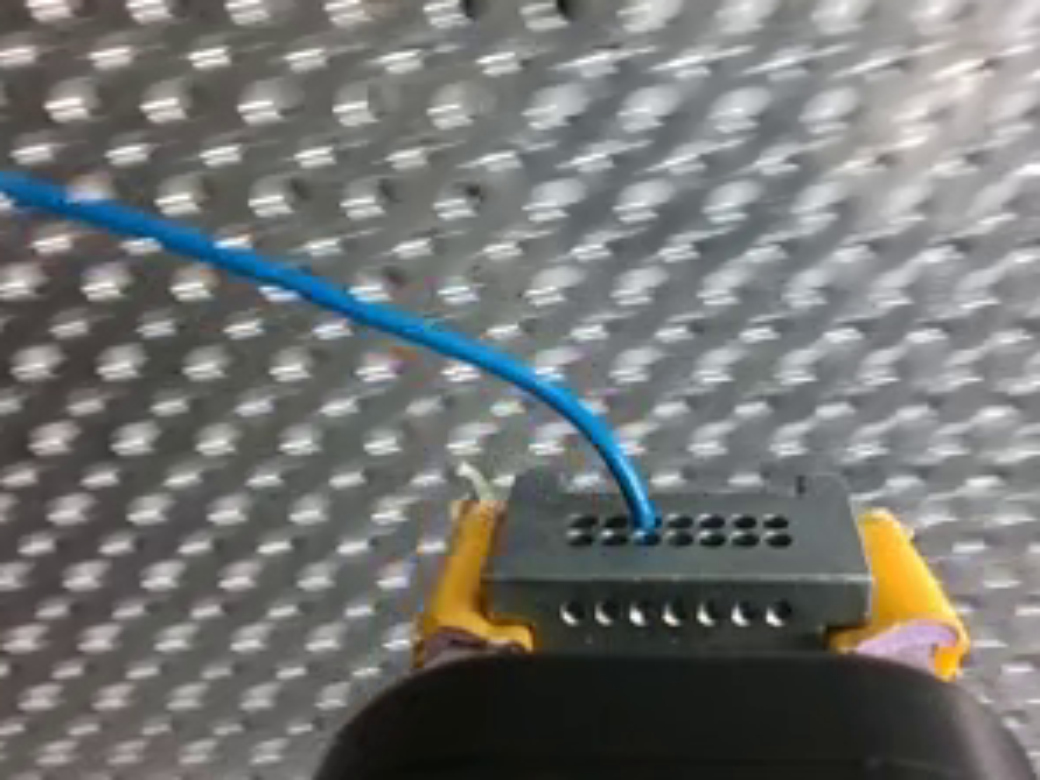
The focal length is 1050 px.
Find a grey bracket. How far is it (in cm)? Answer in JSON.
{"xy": [747, 578], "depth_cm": 11.8}
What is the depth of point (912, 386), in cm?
25.6
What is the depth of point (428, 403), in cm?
25.5
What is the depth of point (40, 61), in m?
0.22
